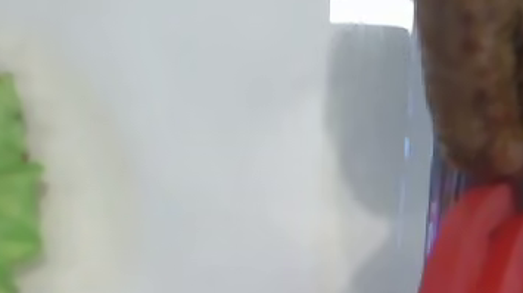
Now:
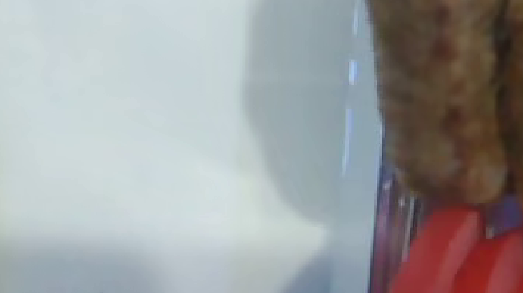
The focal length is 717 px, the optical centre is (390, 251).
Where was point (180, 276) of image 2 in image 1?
[272, 263]
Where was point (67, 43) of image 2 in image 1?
[190, 80]
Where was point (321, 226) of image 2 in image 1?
[386, 219]
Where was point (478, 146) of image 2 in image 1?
[502, 123]
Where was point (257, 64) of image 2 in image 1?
[335, 90]
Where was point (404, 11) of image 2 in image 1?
[441, 19]
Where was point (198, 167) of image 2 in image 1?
[288, 173]
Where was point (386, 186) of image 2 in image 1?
[440, 186]
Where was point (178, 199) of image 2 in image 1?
[272, 200]
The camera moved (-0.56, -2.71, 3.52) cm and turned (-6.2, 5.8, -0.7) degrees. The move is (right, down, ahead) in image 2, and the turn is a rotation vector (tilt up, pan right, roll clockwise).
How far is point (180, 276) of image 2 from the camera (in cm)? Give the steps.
Same point in image 1: (272, 263)
Lens distortion: small
Without the rotation = (272, 263) rotated by (6.2, -5.8, 0.7) degrees = (196, 183)
Parallax in y = 183 − 276 = -93 px
Pixels from centre = 183 − 251 = -68 px
Depth = (focal length × move down − pixels from centre × move ahead) / parallax = (717 × (-2.71) − (-68) × 3.52) / (-93) = (-1943.07 − (-239.36)) / (-93) = -1703.71 / (-93) = 18.3 cm
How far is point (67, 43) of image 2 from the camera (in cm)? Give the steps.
Same point in image 1: (190, 80)
Lens distortion: small
Without the rotation = (190, 80) rotated by (6.2, -5.8, 0.7) degrees = (104, -15)
Parallax in y = -15 − 43 = -58 px
Pixels from centre = -15 − 251 = -266 px
Depth = (focal length × move down − pixels from centre × move ahead) / parallax = (717 × (-2.71) − (-266) × 3.52) / (-58) = (-1943.07 − (-936.32)) / (-58) = -1006.75 / (-58) = 17.4 cm
